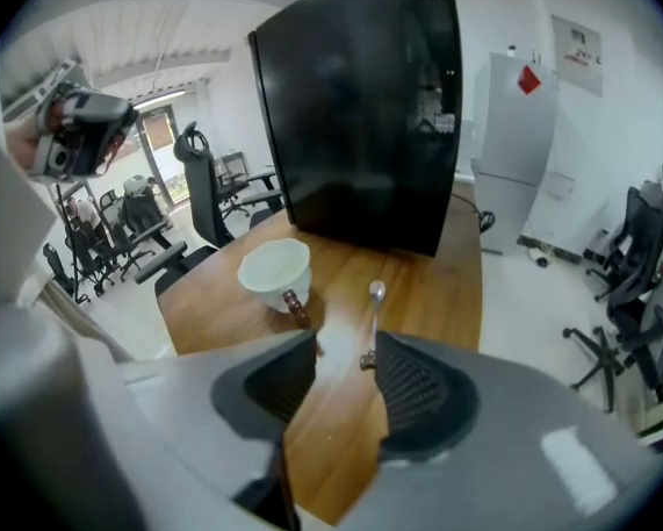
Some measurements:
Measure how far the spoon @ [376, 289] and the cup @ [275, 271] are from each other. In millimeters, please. Approx. 170 mm.
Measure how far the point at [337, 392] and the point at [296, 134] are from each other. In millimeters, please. Approx. 410 mm.
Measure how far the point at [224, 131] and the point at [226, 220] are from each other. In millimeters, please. Approx. 2291 mm.
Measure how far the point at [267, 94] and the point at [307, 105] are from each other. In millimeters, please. Approx. 108 mm.
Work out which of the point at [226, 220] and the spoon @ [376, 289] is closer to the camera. The spoon @ [376, 289].
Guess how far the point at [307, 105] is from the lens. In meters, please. Approx. 0.224 m.
